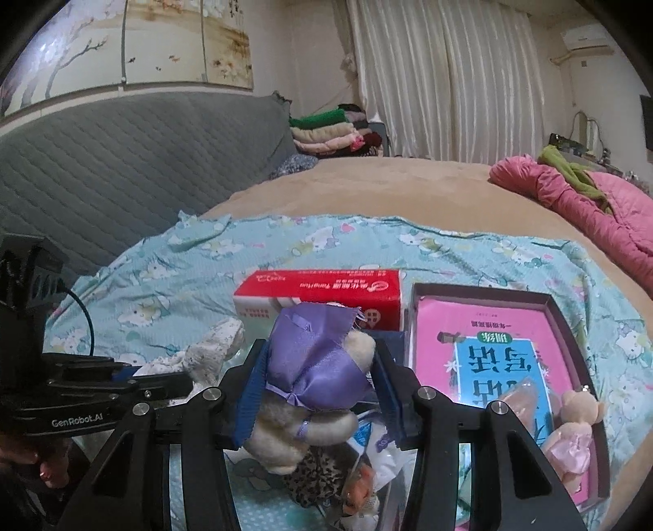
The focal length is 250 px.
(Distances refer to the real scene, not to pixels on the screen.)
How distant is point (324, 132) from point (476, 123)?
5.867ft

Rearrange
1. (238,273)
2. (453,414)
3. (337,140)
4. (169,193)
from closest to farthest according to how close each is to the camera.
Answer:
(453,414)
(238,273)
(169,193)
(337,140)

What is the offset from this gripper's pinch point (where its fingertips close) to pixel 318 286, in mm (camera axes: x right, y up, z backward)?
(-5, 29, -127)

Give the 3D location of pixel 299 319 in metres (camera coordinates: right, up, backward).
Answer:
(-0.010, -0.018, -0.111)

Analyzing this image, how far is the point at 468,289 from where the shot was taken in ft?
0.988

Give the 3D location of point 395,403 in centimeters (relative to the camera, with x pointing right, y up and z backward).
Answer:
(2.5, -4.2, -7.5)

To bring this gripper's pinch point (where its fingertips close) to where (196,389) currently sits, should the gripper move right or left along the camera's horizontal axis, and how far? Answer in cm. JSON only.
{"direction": "left", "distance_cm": 9.1}

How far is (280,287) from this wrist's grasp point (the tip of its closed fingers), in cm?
14.6

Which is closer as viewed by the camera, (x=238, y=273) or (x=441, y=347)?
(x=441, y=347)

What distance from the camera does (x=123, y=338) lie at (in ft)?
1.001

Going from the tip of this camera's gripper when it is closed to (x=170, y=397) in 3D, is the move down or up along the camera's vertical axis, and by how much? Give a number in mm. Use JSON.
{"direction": "down", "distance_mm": 44}

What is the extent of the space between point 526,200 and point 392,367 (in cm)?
102.5

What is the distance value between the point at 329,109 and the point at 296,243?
2565 mm

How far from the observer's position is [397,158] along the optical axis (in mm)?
1511

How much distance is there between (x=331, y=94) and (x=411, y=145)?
3.458 ft

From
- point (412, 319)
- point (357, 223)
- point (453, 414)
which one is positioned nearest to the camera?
point (453, 414)

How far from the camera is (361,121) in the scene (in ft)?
6.913

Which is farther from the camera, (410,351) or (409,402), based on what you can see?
(410,351)

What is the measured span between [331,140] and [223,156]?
0.993m

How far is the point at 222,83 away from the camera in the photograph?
1168 mm

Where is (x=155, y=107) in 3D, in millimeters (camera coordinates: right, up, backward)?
(-628, 649, -623)

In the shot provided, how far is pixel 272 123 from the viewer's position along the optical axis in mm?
1425

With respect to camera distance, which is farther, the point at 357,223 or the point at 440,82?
the point at 440,82

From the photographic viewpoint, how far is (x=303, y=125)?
1.713m

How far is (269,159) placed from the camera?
1.384 meters

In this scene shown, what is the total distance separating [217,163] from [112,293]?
0.789 metres

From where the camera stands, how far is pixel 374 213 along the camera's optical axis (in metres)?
0.650
